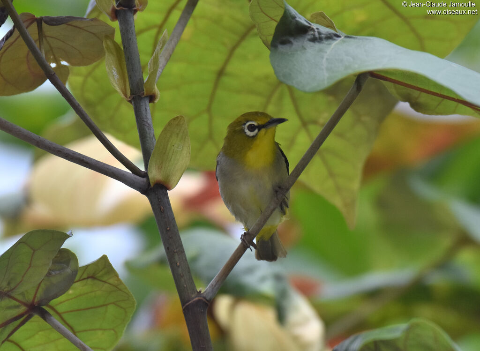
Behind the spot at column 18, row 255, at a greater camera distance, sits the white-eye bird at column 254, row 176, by 168 millimeters.
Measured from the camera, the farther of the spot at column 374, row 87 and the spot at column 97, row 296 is the spot at column 374, row 87.
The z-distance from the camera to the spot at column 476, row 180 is 762 millimeters.
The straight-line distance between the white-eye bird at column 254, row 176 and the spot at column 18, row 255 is 201 millimeters.
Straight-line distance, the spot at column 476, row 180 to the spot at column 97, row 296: 493 millimeters.
